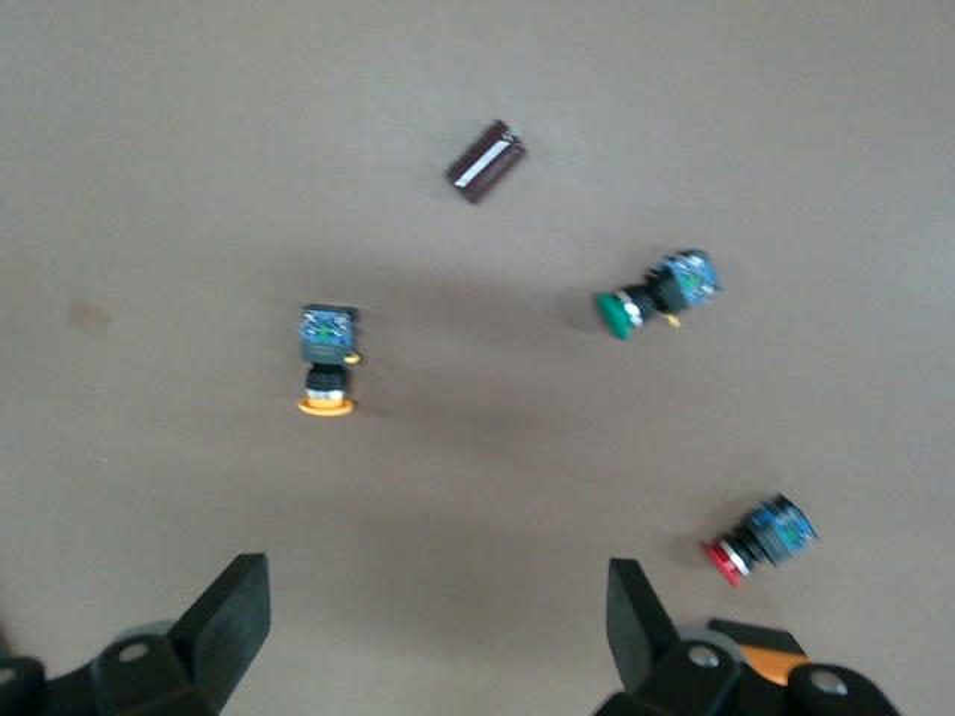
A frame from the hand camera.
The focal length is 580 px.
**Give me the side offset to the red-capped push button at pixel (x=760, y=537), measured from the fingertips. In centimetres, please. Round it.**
About 23 centimetres to the right.

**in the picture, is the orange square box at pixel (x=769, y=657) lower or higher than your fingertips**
The orange square box at pixel (x=769, y=657) is lower in the picture.

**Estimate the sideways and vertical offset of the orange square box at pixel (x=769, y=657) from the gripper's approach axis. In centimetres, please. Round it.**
Shift 25 centimetres to the right and 22 centimetres down.

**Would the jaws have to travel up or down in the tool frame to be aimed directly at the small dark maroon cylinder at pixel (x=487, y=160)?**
It's up in the gripper's frame.

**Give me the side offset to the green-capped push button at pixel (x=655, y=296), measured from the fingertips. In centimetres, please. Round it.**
About 14 centimetres to the right.

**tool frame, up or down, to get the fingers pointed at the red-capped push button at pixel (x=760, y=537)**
It's down.

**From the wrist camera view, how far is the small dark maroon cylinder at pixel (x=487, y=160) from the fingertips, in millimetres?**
About 289 millimetres straight-line.

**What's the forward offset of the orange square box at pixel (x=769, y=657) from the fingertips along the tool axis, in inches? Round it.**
Looks like 11 inches.

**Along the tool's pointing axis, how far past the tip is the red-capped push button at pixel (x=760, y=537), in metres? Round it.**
0.28 metres forward.

